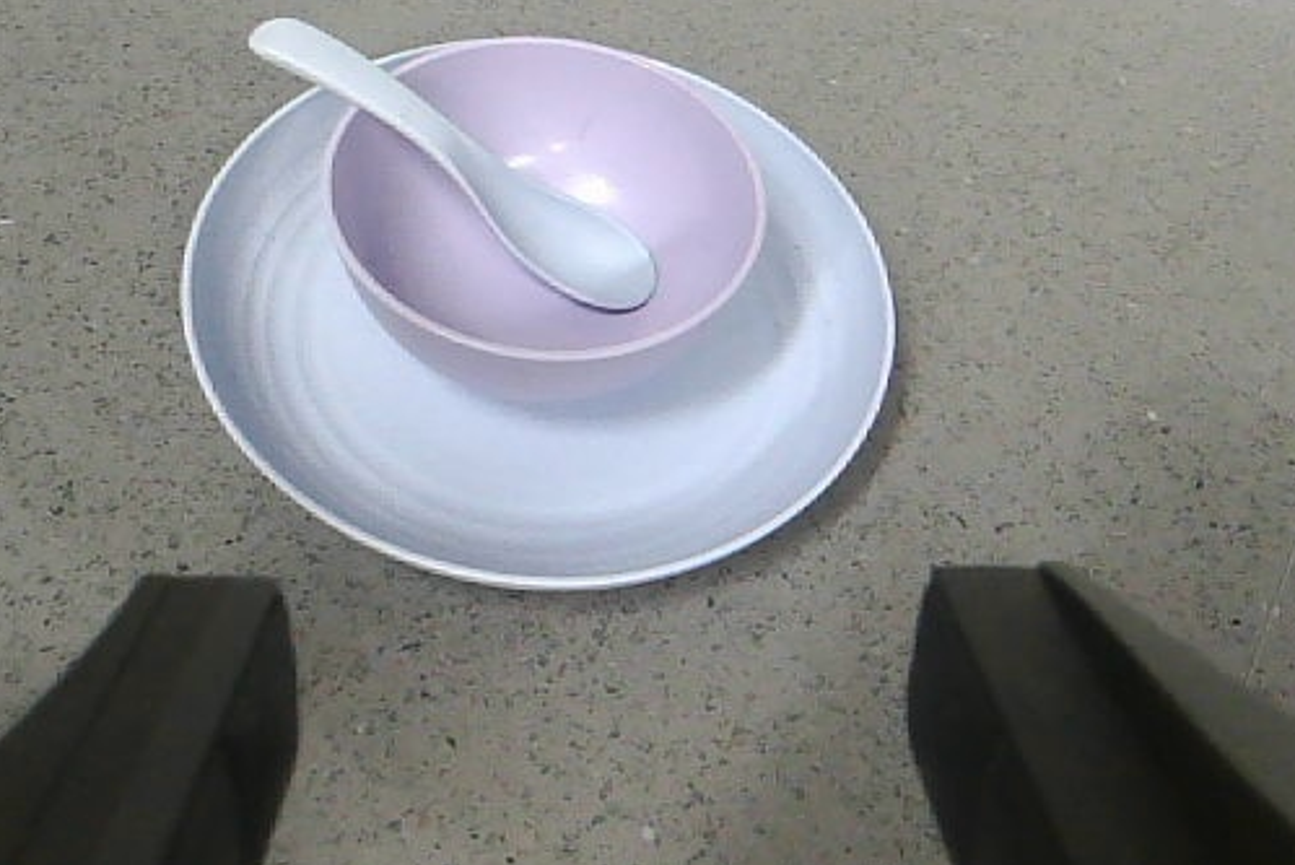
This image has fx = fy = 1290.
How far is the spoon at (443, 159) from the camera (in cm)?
40.5
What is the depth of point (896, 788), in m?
0.345
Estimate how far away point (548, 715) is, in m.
0.346
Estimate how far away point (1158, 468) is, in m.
0.426
